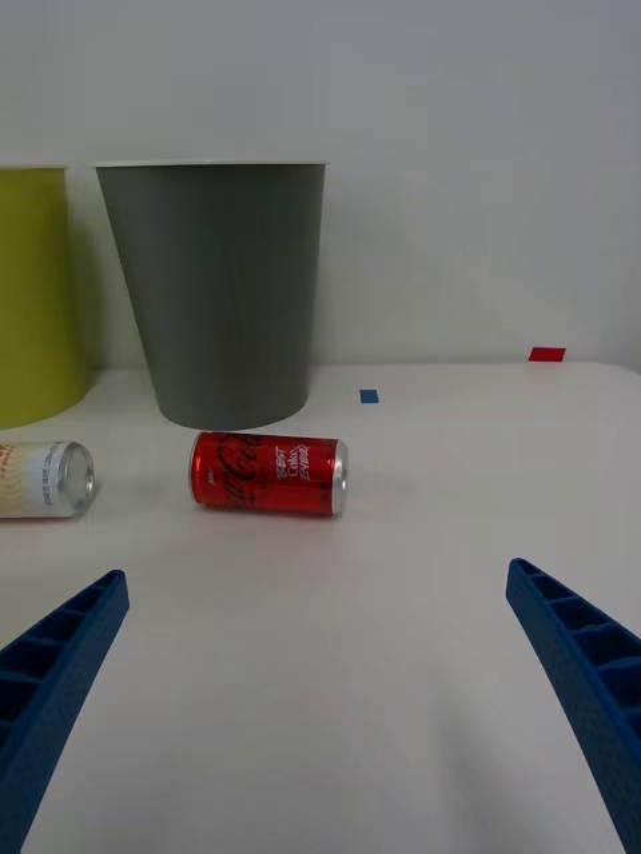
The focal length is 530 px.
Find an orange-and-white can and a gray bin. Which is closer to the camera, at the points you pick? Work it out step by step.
Orange-and-white can: pixel (44, 479), depth ≈ 34.4 cm
Gray bin: pixel (219, 287), depth ≈ 43.2 cm
Depths: 34.4 < 43.2
Closer: orange-and-white can
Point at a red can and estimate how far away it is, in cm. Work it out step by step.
Position in the image: (269, 474)
Edges: (191, 470), (345, 479)
Size in the image = √((345 - 191)² + (479 - 470)²) = 154 px
True size ≈ 10.5 cm
Distance from the camera = focal length · true size / size in the image = 530 · 10.5 / 154 = 36.1 cm
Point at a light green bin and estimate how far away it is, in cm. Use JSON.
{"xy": [36, 294], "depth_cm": 47.7}
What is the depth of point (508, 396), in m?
0.572
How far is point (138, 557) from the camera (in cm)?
33.5
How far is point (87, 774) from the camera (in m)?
0.213
